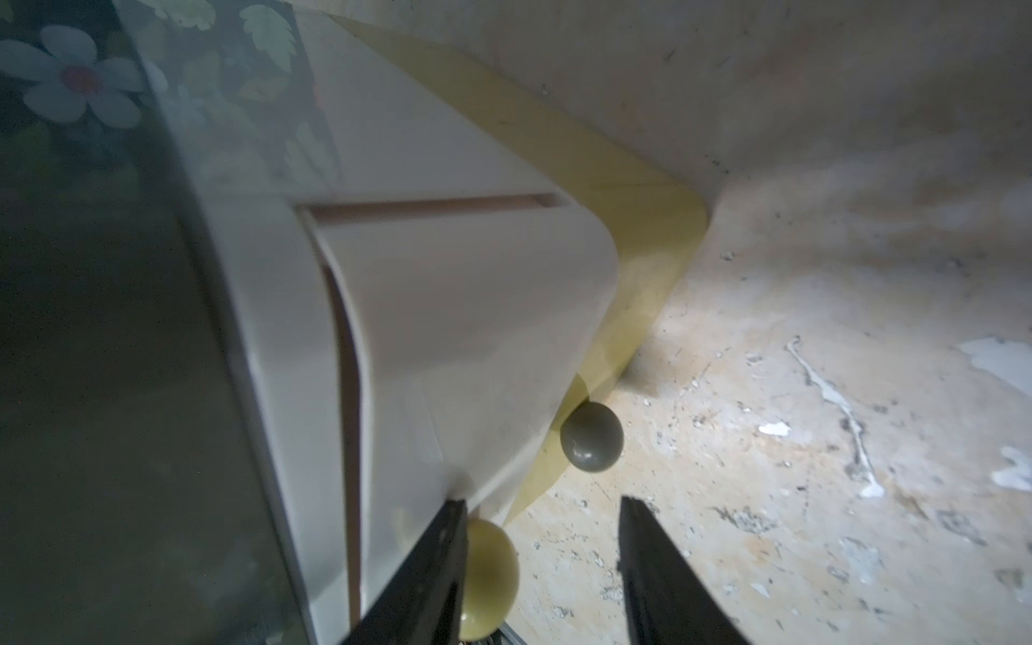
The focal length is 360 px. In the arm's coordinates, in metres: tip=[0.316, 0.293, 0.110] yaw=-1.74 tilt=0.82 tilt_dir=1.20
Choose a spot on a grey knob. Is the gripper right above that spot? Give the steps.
Grey knob: pixel (593, 437)
Spot straight below the gripper: (698, 387)
Offset right in the picture ~ -0.023 m
Offset up in the picture ~ -0.015 m
Picture right, in the arm's axes = (cos(yaw), sin(yaw)) = (cos(-1.74), sin(-1.74)) = (-0.168, -0.986)
Picture up, in the arm's axes = (-sin(yaw), cos(yaw)) = (0.986, -0.168)
Move = offset right * picture right + offset up * picture up = -0.023 * (-0.168, -0.986) + (-0.015) * (0.986, -0.168) = (-0.011, 0.025) m
New position = tip + move = (0.316, 0.293) + (-0.011, 0.025) = (0.305, 0.318) m
Length of the move = sqrt((-0.011)**2 + 0.025**2) = 0.027 m
Lined up (within 0.02 m)? 0.027 >= 0.02, so no
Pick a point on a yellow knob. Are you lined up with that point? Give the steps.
Yellow knob: pixel (491, 576)
Spot straight below the gripper: (698, 387)
Offset right in the picture ~ -0.008 m
Offset up in the picture ~ -0.019 m
Picture right, in the arm's axes = (cos(yaw), sin(yaw)) = (cos(-1.74), sin(-1.74)) = (-0.168, -0.986)
Picture up, in the arm's axes = (-sin(yaw), cos(yaw)) = (0.986, -0.168)
Move = offset right * picture right + offset up * picture up = -0.008 * (-0.168, -0.986) + (-0.019) * (0.986, -0.168) = (-0.017, 0.011) m
New position = tip + move = (0.316, 0.293) + (-0.017, 0.011) = (0.299, 0.304) m
Length of the move = sqrt((-0.017)**2 + 0.011**2) = 0.02025 m
Lined up (within 0.02 m)? 0.02025 >= 0.02, so no
